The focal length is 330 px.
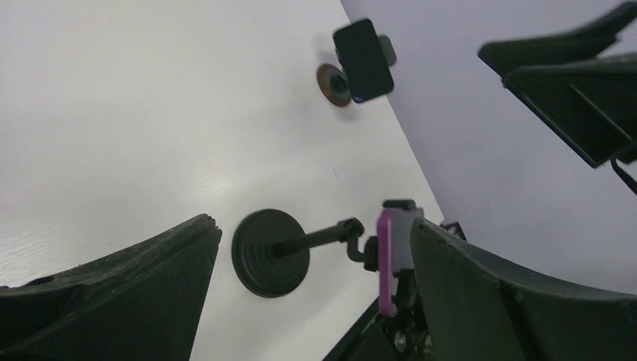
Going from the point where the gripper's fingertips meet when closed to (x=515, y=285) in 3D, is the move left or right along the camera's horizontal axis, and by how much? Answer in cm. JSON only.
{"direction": "right", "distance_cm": 4.7}

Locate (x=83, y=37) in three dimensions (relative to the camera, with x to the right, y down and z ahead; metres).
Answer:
(-0.260, -0.158, 0.348)

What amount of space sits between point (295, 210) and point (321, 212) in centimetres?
5.3

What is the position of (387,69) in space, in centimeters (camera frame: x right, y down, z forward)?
(11.0, -19.5, 55.5)

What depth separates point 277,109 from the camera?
0.52 m

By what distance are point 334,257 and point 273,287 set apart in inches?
5.06

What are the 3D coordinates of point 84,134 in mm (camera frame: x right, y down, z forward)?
(-237, -49, 320)

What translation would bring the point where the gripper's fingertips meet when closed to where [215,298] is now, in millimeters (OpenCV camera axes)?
(-114, 110, 207)

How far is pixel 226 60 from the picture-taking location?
1.563ft

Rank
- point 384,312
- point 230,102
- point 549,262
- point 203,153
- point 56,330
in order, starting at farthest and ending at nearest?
1. point 549,262
2. point 230,102
3. point 203,153
4. point 384,312
5. point 56,330

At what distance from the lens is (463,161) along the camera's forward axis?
2.523ft

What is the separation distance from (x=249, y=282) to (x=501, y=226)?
0.63m

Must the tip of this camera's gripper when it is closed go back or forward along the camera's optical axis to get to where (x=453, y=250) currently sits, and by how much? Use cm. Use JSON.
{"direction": "back", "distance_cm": 5.0}

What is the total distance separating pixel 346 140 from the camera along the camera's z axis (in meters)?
0.62

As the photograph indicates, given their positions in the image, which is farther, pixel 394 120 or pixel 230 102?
pixel 394 120

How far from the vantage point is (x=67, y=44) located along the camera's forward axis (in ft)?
1.10

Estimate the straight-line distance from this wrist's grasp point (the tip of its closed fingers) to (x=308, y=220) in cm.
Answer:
34.0

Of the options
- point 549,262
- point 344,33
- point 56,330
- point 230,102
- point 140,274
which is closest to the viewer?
point 56,330

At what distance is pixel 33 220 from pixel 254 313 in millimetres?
232

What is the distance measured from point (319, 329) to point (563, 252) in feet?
1.93

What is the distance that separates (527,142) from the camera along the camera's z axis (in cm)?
67.8

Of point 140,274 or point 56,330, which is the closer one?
point 56,330

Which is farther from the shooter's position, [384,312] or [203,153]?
[203,153]

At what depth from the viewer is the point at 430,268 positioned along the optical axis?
11.8 centimetres

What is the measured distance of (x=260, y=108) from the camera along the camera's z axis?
49.3 centimetres

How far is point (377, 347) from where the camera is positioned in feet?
1.64

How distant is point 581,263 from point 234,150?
0.74 meters
